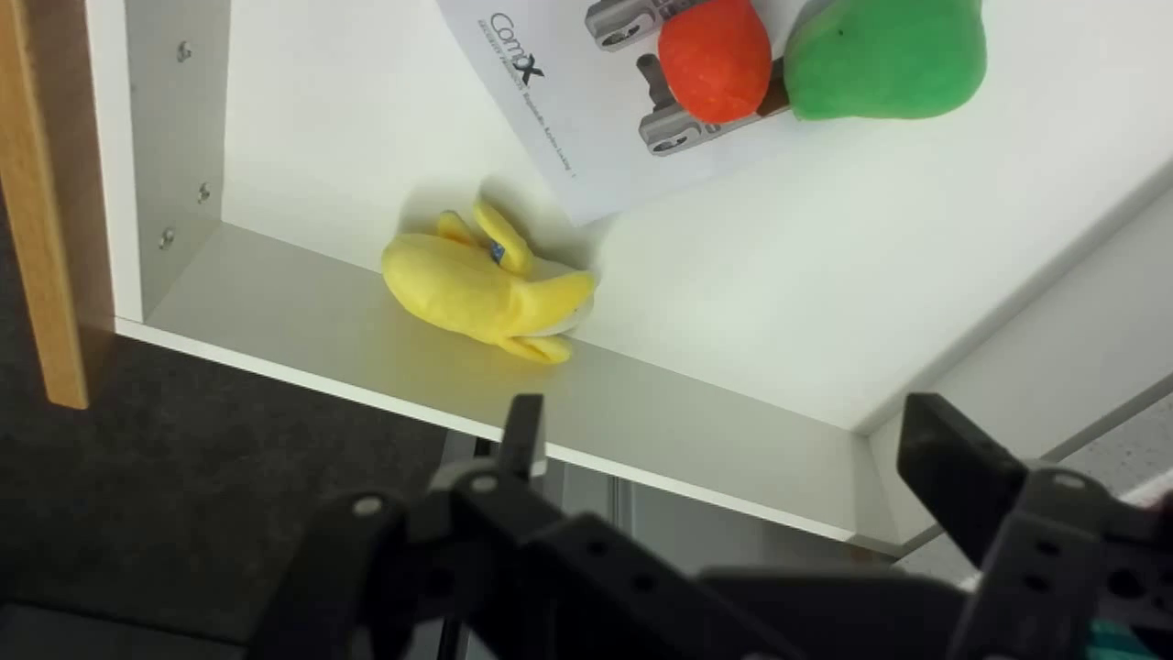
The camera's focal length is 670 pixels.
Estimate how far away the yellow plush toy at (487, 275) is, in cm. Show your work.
Physical size ≈ 12.0 cm
Edges: (396, 237), (584, 315)
Apparent size = √((584 - 396)² + (315 - 237)²) = 204 px
Distance = focal length · physical size / apparent size = 670 · 12.0 / 204 = 39.4 cm
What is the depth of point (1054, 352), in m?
0.376
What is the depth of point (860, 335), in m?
0.448
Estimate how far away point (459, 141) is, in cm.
37.7
